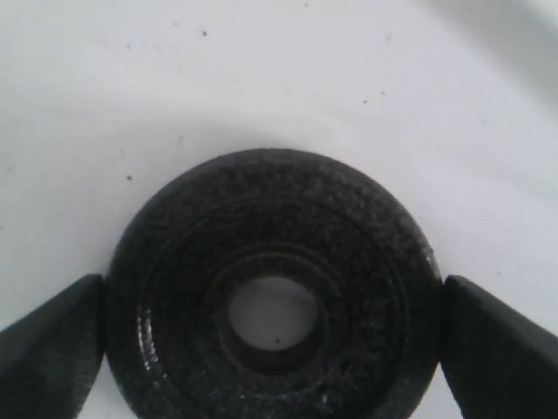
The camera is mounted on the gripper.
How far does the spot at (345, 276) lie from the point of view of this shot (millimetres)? approx. 102 millimetres
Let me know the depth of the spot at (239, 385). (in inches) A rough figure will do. approx. 4 inches
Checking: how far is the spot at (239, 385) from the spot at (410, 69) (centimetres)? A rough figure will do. approx. 9 centimetres
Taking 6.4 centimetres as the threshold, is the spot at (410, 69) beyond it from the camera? yes
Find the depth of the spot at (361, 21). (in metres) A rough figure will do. approx. 0.12 metres
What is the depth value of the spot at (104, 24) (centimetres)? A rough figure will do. approx. 12 centimetres
